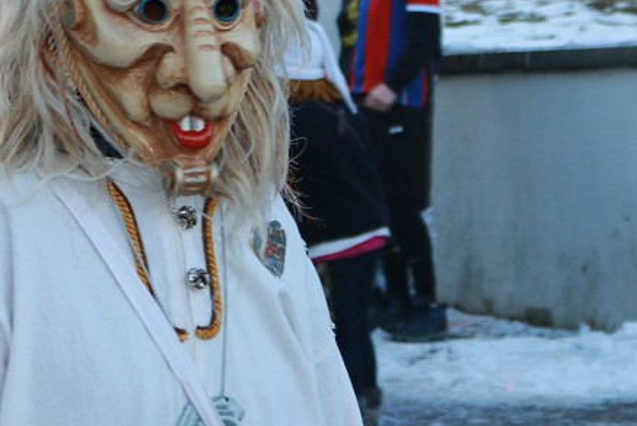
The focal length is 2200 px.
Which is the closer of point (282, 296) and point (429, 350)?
point (282, 296)

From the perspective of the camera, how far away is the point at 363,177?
25.1ft

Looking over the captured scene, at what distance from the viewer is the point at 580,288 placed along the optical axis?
10869mm

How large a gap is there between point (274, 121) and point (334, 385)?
1.26 ft

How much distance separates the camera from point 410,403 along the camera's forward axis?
908 centimetres

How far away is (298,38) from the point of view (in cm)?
307

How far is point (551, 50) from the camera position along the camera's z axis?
36.0ft

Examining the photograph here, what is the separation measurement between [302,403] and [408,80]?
7.04m

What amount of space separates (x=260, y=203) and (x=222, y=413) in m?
0.33

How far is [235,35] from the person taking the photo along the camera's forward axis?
2.89 meters

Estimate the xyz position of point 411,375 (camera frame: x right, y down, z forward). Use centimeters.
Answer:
(40, 70, 961)

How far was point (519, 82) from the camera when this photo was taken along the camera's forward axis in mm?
11238

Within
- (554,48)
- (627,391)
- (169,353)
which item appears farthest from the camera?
(554,48)

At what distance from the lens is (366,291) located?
7630 mm

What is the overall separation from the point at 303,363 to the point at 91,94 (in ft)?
1.46

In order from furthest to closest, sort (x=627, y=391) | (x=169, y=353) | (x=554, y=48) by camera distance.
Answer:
(x=554, y=48) → (x=627, y=391) → (x=169, y=353)

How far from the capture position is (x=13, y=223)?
107 inches

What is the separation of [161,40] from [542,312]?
8.41 meters

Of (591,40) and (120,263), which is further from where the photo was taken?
(591,40)

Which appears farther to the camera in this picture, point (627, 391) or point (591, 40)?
point (591, 40)

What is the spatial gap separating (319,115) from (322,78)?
0.68 feet

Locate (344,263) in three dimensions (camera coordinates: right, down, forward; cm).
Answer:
(9, 17, 753)

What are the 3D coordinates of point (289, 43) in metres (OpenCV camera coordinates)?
(-0.04, -0.24, 3.08)
